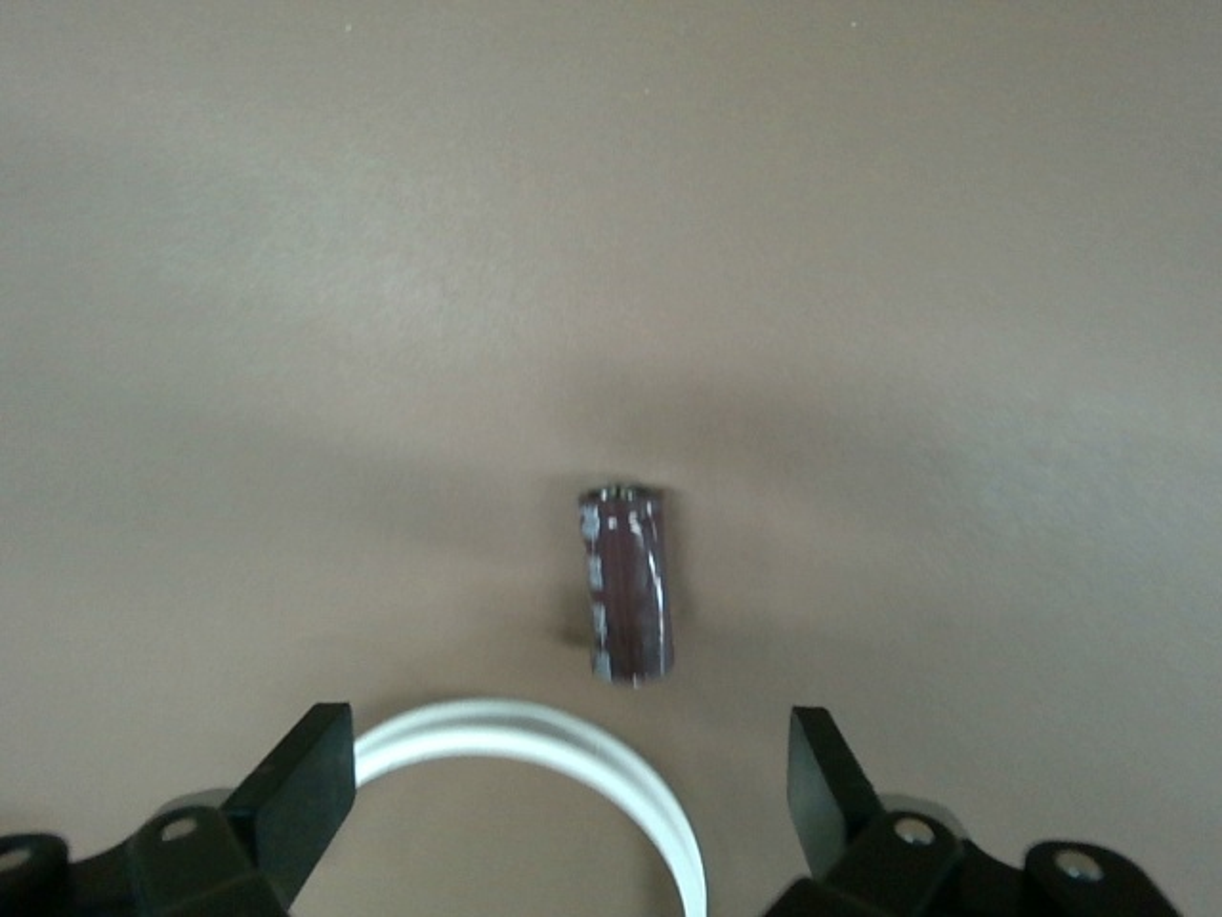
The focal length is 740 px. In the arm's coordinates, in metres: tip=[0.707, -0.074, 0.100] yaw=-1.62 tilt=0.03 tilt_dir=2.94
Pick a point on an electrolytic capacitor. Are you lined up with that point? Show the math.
Electrolytic capacitor: at (621, 514)
Going straight down, the gripper lands at: (588, 620)
Gap right in the image ≈ 0.011 m
Gap up in the image ≈ 0.038 m
Image right, in the arm's axes = (cos(yaw), sin(yaw)) = (cos(-1.62), sin(-1.62)) = (-0.049, -0.999)
Image up, in the arm's axes = (-sin(yaw), cos(yaw)) = (0.999, -0.049)
Move = gap right × image right + gap up × image up = 0.011 × (-0.049, -0.999) + 0.038 × (0.999, -0.049) = (0.037, -0.013) m
Goal = tip + move = (0.707, -0.074) + (0.037, -0.013) = (0.744, -0.087) m
Length of the move = √(0.037² + (-0.013)²) = 0.039 m
Lined up (within 0.02 m)? 0.039 ≥ 0.02, so no
